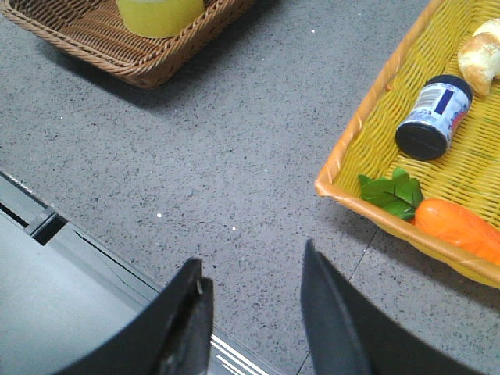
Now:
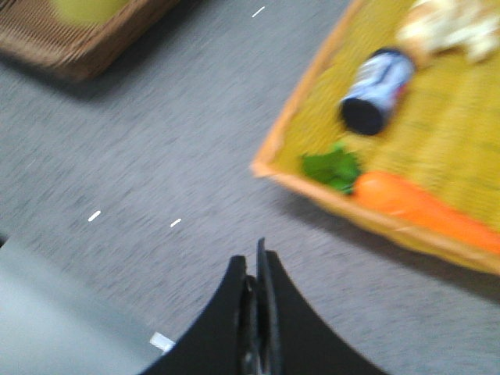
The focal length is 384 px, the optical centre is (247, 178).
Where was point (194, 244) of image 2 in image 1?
[252, 252]
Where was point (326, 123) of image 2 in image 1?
[385, 146]
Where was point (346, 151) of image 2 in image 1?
[409, 175]
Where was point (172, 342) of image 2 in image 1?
[229, 343]
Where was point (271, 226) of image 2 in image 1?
[325, 242]
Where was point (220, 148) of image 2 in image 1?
[277, 160]
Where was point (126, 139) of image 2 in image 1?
[188, 145]
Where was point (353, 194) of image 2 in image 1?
[412, 220]
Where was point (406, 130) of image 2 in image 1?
[463, 156]
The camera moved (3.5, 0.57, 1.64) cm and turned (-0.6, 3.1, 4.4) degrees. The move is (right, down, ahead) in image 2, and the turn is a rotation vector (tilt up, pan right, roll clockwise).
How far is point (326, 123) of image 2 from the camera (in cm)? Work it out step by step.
Match in image 1: (385, 146)
Lens distortion: small
Corrected for the turn = (385, 146) rotated by (0.6, -3.1, -4.4) degrees = (359, 133)
Shift in x = 359 - 326 = 33 px
Pixels from centre = 359 - 247 = 112 px
Depth = (focal length * move right - pixels from centre * move ahead) / shift = (384 * 3.5 - 112 * 1.64) / 33 = (1344 - 183.68) / 33 = 1160.32 / 33 = 35.2 cm
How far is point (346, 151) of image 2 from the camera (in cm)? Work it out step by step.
Match in image 1: (409, 175)
Lens distortion: small
Corrected for the turn = (409, 175) rotated by (0.6, -3.1, -4.4) degrees = (384, 160)
Shift in x = 384 - 346 = 38 px
Pixels from centre = 384 - 247 = 137 px
Depth = (focal length * move right - pixels from centre * move ahead) / shift = (384 * 3.5 - 137 * 1.64) / 38 = (1344 - 224.68) / 38 = 1119.32 / 38 = 29.5 cm
